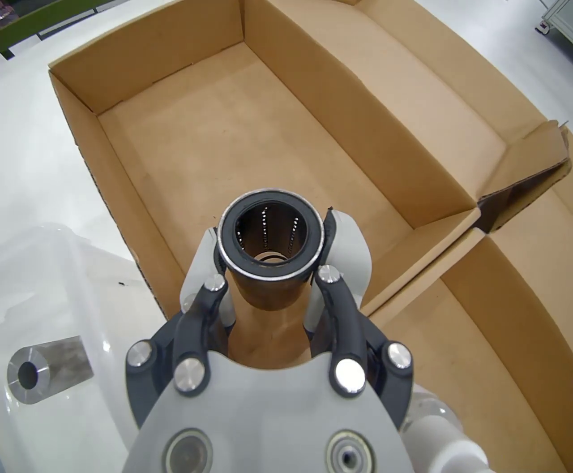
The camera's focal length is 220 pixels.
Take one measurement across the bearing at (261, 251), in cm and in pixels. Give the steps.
Real size ≈ 5.1 cm
Endpoints: (230, 271), (320, 217)
Apparent size = √((320 - 230)² + (271 - 217)²) = 105 px
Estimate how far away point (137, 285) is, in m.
0.154
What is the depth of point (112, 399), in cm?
8.3
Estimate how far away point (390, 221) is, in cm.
20.1
